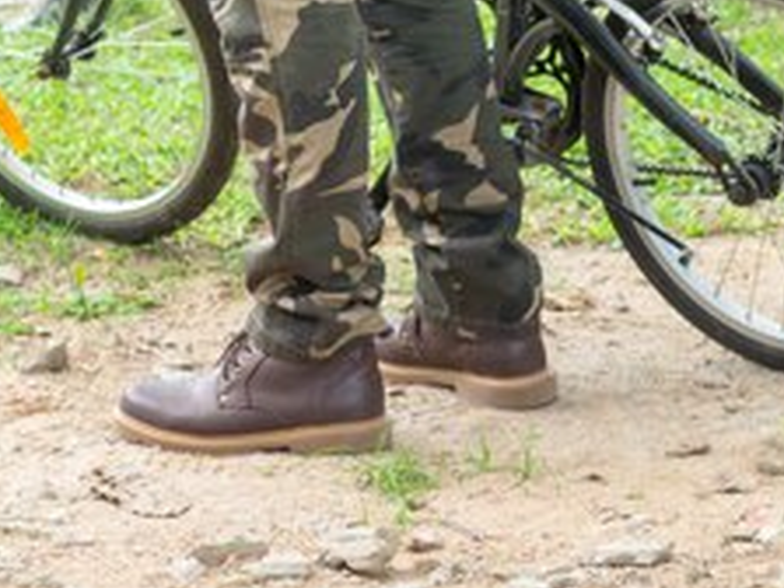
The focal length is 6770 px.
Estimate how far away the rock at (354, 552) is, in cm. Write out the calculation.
Edges: (321, 552), (397, 552)
Real size ≈ 8.2 cm
Size in the image = 397 - 321 = 76 px
Depth = focal length · real size / size in the image = 6770 · 8.2 / 76 = 730.4 cm
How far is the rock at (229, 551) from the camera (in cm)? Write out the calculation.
Edges: (192, 559), (268, 545)
Real size ≈ 8.3 cm
Size in the image = √((268 - 192)² + (559 - 545)²) = 77 px
Depth = focal length · real size / size in the image = 6770 · 8.3 / 77 = 729.8 cm
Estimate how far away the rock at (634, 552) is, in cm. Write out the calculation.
Edges: (586, 555), (673, 553)
Real size ≈ 9.3 cm
Size in the image = √((673 - 586)² + (555 - 553)²) = 87 px
Depth = focal length · real size / size in the image = 6770 · 9.3 / 87 = 723.7 cm
